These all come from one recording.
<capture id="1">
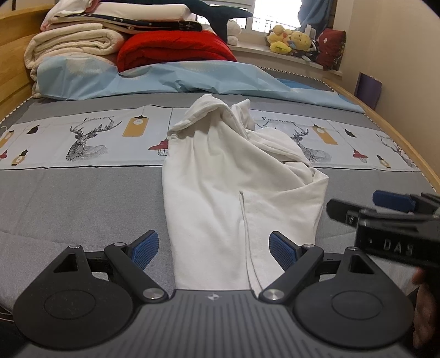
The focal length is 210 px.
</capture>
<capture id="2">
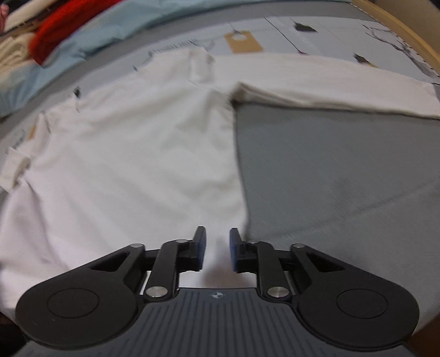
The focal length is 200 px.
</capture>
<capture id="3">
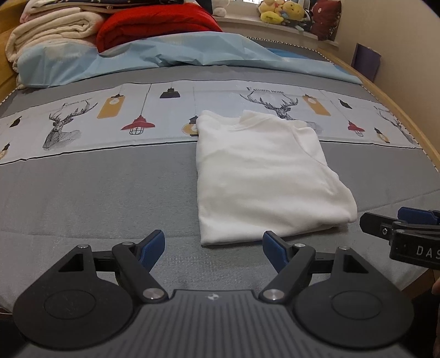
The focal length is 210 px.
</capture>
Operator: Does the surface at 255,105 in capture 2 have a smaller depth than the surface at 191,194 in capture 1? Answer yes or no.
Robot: yes
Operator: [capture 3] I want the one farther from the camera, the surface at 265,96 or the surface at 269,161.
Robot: the surface at 265,96
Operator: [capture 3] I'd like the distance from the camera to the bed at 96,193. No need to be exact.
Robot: 31 centimetres
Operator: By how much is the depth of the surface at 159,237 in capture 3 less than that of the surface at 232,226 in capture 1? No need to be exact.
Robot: 18 centimetres
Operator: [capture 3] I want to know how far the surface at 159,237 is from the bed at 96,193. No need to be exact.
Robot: 25 centimetres
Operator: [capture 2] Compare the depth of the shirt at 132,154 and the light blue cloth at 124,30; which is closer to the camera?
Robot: the shirt
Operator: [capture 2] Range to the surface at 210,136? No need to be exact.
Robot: 26 centimetres
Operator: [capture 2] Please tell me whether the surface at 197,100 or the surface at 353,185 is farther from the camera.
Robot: the surface at 197,100
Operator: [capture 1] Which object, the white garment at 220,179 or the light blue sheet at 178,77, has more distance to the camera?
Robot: the light blue sheet
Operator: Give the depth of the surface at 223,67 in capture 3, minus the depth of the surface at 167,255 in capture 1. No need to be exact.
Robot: 41 centimetres
